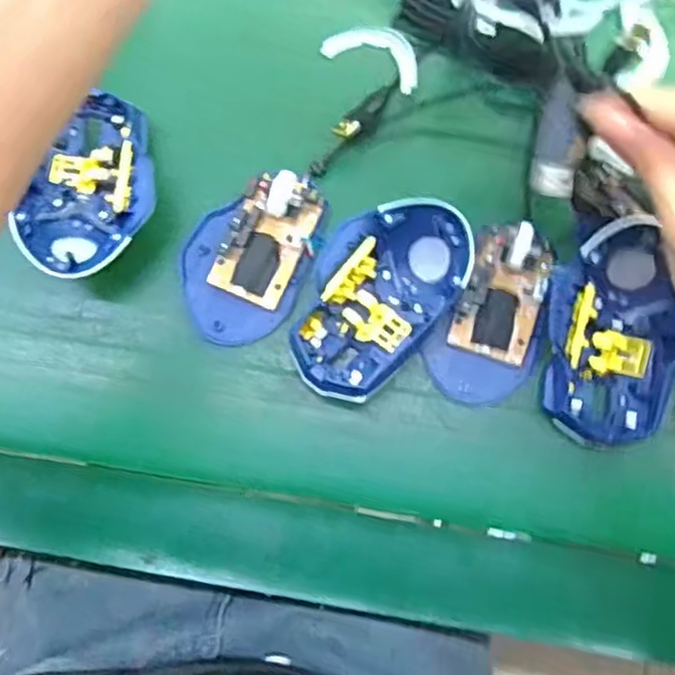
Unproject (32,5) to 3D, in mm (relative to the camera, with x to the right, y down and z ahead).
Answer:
(-83, -91, 197)

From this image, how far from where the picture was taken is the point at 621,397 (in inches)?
16.32

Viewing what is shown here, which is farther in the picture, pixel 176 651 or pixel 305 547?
pixel 176 651

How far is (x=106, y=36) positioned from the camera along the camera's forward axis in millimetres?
213

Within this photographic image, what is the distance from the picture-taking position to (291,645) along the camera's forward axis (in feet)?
1.548

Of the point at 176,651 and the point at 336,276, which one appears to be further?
the point at 176,651

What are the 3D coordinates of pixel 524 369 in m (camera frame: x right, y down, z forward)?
(0.108, 0.018, 0.425)

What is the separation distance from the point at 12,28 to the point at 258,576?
0.301m

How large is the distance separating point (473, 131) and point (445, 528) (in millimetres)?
241

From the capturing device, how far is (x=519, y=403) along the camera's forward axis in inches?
16.68

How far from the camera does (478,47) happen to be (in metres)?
0.444

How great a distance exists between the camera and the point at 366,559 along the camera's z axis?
1.354ft

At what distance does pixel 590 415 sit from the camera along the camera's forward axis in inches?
16.14

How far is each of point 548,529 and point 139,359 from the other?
0.838ft

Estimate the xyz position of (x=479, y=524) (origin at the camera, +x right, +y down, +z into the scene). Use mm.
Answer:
(80, 105, 416)

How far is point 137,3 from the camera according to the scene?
0.695 ft

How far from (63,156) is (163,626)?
298mm

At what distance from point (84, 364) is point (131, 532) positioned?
0.102 metres

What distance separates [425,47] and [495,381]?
0.217 meters

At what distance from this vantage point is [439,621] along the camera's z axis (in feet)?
1.332
